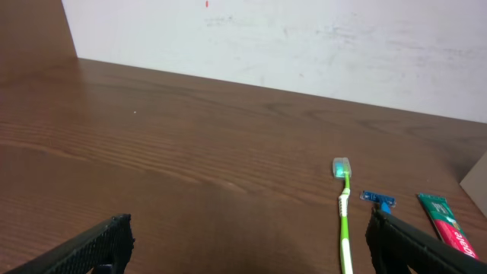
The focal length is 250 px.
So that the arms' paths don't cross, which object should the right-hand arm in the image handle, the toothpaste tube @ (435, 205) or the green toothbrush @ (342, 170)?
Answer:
the toothpaste tube
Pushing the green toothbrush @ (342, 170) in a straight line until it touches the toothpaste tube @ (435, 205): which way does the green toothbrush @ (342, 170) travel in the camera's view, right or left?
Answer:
right
